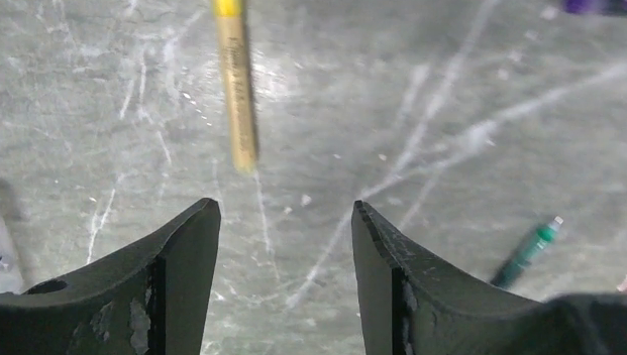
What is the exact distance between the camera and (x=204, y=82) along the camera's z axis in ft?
0.671

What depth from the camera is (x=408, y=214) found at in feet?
0.794

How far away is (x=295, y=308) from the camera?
296 mm

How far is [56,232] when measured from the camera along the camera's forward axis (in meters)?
0.272

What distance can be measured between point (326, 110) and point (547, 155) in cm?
11.1

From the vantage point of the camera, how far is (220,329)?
0.317 meters

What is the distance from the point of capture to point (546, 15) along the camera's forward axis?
177mm

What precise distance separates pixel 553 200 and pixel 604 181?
25 millimetres

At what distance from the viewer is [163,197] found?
0.813 feet

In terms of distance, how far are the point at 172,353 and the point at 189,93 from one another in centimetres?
14.0

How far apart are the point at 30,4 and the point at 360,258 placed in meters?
0.184

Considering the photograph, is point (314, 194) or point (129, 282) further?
point (314, 194)

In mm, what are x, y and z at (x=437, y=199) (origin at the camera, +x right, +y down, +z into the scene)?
(66, 11, 235)

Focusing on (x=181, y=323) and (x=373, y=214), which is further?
(x=373, y=214)

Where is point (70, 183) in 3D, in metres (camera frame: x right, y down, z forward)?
(-0.140, 0.003, 0.247)

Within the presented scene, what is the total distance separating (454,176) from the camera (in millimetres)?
226

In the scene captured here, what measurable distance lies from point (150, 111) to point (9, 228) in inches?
5.60

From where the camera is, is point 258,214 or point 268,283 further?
point 268,283

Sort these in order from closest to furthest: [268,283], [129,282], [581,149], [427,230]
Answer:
[129,282], [581,149], [427,230], [268,283]

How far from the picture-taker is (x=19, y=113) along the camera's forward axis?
22.2 cm

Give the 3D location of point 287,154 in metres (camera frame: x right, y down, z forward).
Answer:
(-0.014, -0.012, 0.225)

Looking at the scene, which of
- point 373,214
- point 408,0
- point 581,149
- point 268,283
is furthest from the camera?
point 268,283

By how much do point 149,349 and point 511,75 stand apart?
17.9 centimetres
